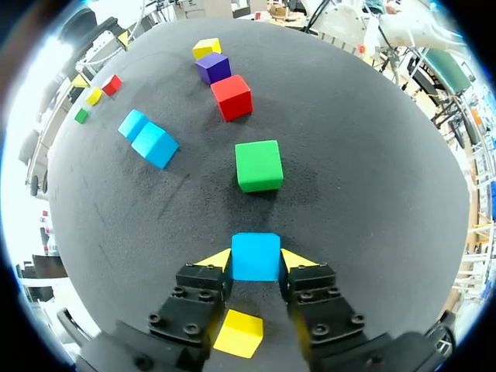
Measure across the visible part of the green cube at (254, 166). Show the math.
Actual span ≈ 3.1 cm
Opposite edges: (236, 169), (282, 164)
Apparent span = √((282 − 236)² + (169 − 164)²) = 46 px
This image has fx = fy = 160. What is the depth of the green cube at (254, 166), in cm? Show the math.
Depth = focal length × actual span / apparent span = 160 × 3.1 / 46 = 10.8 cm
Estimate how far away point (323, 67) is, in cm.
17.0
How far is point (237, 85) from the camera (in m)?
0.12
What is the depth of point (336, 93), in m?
0.16
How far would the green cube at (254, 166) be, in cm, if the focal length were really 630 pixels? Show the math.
Depth = focal length × actual span / apparent span = 630 × 3.1 / 46 = 42.5 cm
